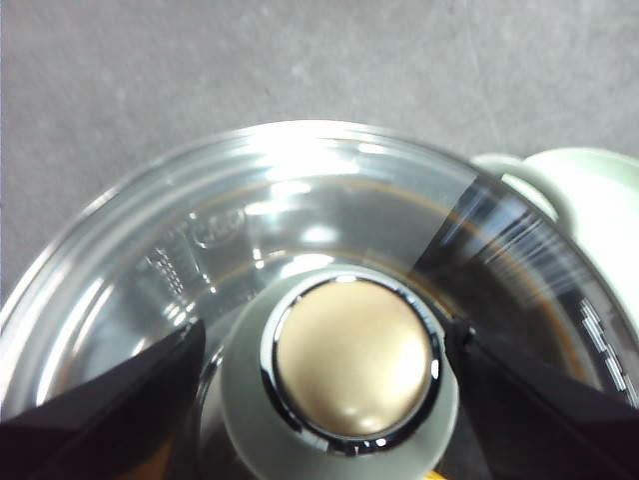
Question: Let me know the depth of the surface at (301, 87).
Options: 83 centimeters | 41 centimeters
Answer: 41 centimeters

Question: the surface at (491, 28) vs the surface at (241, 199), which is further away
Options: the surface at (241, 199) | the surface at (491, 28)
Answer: the surface at (491, 28)

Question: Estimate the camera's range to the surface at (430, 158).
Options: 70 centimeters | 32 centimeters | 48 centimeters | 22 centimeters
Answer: 22 centimeters

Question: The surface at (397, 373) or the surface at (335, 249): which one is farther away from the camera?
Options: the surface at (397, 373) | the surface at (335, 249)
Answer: the surface at (335, 249)

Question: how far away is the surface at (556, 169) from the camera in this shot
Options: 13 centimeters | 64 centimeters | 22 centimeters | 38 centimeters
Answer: 38 centimeters

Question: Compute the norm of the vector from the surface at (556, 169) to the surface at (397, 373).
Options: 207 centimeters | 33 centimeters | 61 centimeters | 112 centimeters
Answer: 33 centimeters

